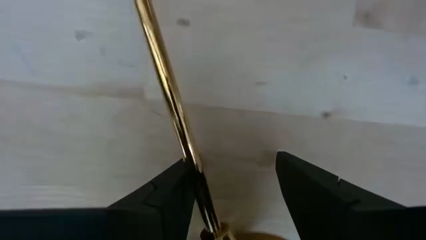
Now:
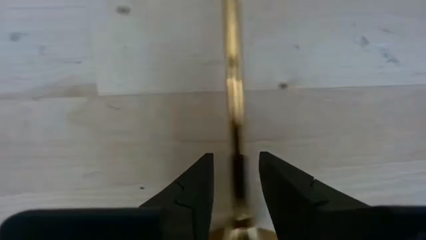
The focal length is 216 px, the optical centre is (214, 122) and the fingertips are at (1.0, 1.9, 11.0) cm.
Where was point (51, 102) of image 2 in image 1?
[99, 100]
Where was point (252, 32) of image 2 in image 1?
[303, 58]
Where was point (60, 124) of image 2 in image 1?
[102, 122]
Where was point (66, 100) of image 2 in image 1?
[113, 100]
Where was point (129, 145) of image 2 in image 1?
[163, 152]
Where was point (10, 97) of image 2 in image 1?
[64, 90]
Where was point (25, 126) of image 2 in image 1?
[70, 119]
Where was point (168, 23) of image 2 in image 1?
[223, 39]
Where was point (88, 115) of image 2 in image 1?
[131, 117]
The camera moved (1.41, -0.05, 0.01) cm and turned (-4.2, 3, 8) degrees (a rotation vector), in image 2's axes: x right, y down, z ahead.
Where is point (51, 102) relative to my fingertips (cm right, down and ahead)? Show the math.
Match in image 1: (99, 100)
Lens distortion: small
Corrected for the turn = (99, 100) rotated by (4.2, -3, -8) degrees = (80, 101)
Disparity in x = 80 - 51 = 29 px
Pixels from centre = 80 - 214 = -134 px
Depth = (focal length * move right - pixels from centre * move ahead) / disparity = (216 * 1.41 - (-134) * 0.01) / 29 = (304.56 - (-1.34)) / 29 = 305.9 / 29 = 10.5 cm
Right of the camera = (x - centre x) * depth / focal length = (51 - 214) * 10.5 / 216 = -7.9 cm
Down from the camera = (y - centre y) * depth / focal length = (102 - 122) * 10.5 / 216 = -1.0 cm
From the fingertips = (right, down, depth) - fingertips = (-7.9, -1.0, 10.5) - (1.0, 1.9, 11.0) = (-8.9, -2.9, -0.5) cm
Is that point where the fingertips would close? no
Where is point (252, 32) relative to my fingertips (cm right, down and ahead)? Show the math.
Match in image 1: (303, 58)
Lens distortion: small
Corrected for the turn = (303, 58) rotated by (4.2, -3, -8) degrees = (281, 31)
Disparity in x = 281 - 252 = 29 px
Pixels from centre = 281 - 214 = 67 px
Depth = (focal length * move right - pixels from centre * move ahead) / disparity = (216 * 1.41 - 67 * 0.01) / 29 = (304.56 - 0.67) / 29 = 303.89 / 29 = 10.5 cm
Right of the camera = (x - centre x) * depth / focal length = (252 - 214) * 10.5 / 216 = 1.8 cm
Down from the camera = (y - centre y) * depth / focal length = (32 - 122) * 10.5 / 216 = -4.4 cm
From the fingertips = (right, down, depth) - fingertips = (1.8, -4.4, 10.5) - (1.0, 1.9, 11.0) = (0.8, -6.3, -0.5) cm
Is that point where the fingertips would close? no
